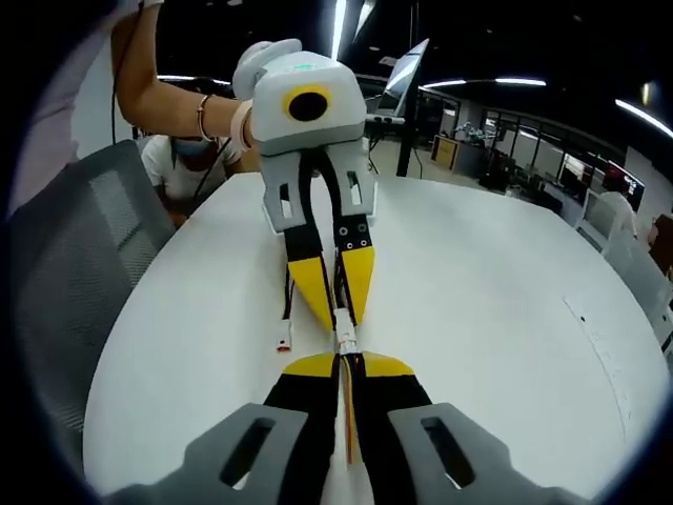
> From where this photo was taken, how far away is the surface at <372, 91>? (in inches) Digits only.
173.8
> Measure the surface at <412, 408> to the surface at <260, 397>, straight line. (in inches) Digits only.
4.2
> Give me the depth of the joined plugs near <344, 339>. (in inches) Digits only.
4.9
